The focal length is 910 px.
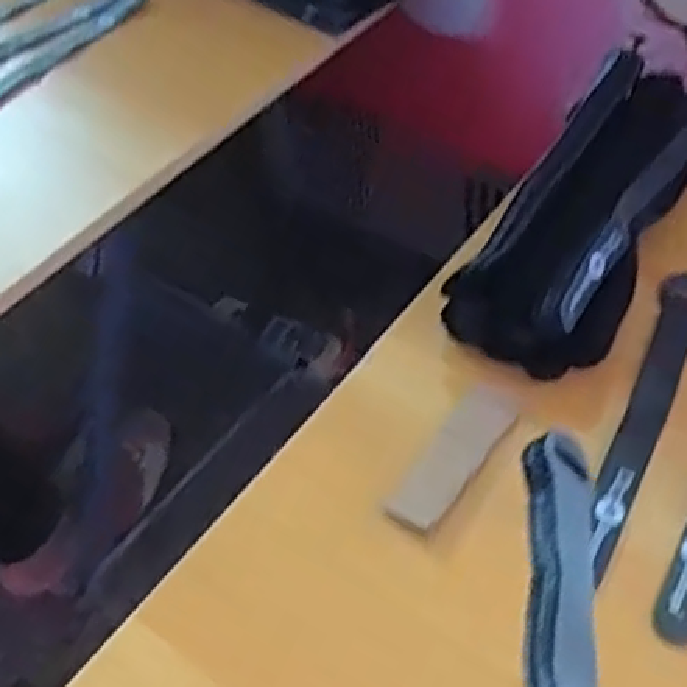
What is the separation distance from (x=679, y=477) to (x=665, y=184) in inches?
7.18

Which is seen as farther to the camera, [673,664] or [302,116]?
[302,116]

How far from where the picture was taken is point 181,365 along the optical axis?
1163 millimetres

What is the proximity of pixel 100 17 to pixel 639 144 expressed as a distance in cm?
47.7

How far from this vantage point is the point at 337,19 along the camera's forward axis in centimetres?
70.6

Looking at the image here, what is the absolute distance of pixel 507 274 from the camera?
470 mm

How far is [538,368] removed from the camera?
481 millimetres

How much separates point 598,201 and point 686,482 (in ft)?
0.516

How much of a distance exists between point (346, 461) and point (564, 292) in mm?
142

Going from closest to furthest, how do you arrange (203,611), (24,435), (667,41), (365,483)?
(203,611) → (365,483) → (667,41) → (24,435)

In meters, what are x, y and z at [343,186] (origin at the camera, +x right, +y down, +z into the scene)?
(0.000, -0.209, 1.198)

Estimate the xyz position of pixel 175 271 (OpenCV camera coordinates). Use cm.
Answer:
(-20.8, -8.9, 113.1)

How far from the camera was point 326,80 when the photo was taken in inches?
44.66

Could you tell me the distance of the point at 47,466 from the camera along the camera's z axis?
1107 mm

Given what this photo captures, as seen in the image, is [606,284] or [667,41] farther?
[667,41]

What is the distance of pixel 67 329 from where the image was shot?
109.2 centimetres

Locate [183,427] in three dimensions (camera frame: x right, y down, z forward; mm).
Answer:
(-203, 106, 1171)

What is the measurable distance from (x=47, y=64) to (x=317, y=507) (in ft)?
1.511

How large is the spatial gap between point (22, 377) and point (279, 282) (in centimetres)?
33.6

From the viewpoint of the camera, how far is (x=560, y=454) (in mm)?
321

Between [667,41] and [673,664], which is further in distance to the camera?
[667,41]

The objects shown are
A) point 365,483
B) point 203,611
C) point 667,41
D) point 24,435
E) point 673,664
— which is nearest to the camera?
point 673,664

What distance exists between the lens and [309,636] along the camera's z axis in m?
0.436
